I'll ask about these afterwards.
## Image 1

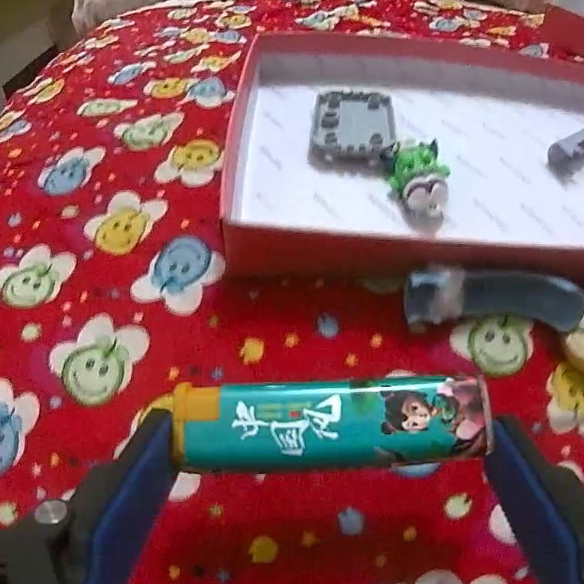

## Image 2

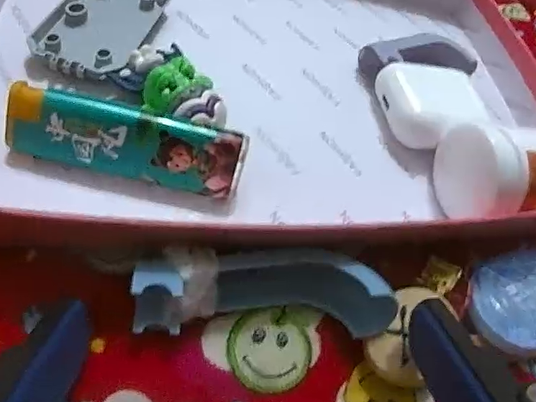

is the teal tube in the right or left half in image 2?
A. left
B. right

A. left

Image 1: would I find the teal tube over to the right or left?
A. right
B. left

A. right

